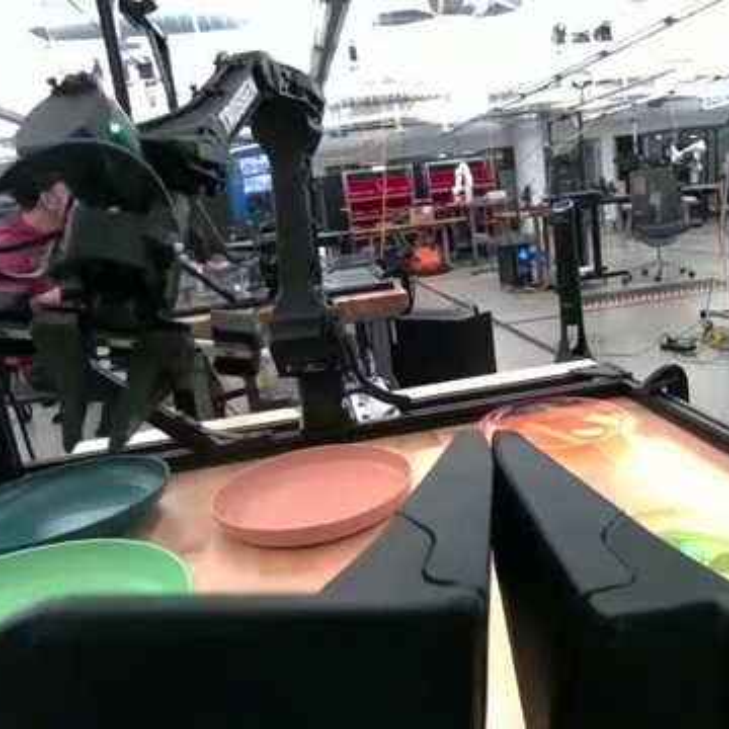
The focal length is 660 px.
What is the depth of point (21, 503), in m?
0.679
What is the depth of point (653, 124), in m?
5.108
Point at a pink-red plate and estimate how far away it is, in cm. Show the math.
Location: (325, 493)
Endpoints: (215, 516), (410, 477)
Apparent size = √((410 − 215)² + (516 − 477)²) = 199 px
Actual size ≈ 18.8 cm
Distance = focal length × actual size / apparent size = 660 × 18.8 / 199 = 62.4 cm
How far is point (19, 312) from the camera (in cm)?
40.7
